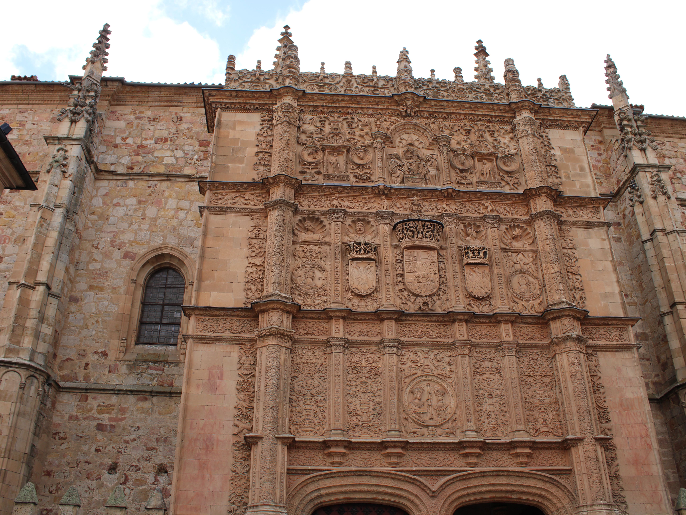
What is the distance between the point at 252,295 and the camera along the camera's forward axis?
1304 centimetres

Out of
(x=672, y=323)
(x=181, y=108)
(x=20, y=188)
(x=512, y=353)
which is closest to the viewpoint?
(x=20, y=188)

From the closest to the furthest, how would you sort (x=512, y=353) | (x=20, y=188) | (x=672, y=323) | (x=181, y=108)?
(x=20, y=188) < (x=512, y=353) < (x=672, y=323) < (x=181, y=108)

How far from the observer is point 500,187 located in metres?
15.2

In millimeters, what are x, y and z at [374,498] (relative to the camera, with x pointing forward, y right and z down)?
(11359, 580, 4406)

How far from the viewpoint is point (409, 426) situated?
12051 millimetres

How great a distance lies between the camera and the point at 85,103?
1664 cm

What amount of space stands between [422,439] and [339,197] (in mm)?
5777

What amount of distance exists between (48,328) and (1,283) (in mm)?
3061

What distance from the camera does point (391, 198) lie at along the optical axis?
14.6m

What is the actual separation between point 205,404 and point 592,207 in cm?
1011

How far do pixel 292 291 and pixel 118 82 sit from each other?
976cm

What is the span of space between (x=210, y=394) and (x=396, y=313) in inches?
159

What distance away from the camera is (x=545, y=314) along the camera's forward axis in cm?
1317

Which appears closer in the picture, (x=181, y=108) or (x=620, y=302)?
(x=620, y=302)

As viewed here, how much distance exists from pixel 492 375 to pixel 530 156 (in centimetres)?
577

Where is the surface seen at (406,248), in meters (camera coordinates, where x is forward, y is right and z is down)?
(13.79, 1.42, -0.20)

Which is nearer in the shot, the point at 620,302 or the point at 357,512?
the point at 357,512

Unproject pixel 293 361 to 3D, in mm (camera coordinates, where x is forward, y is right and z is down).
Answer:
(12396, -997, 2071)

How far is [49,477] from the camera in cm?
1366

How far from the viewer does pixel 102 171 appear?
56.9ft

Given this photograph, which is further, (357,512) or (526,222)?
(526,222)

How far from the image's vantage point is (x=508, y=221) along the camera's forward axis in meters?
14.6
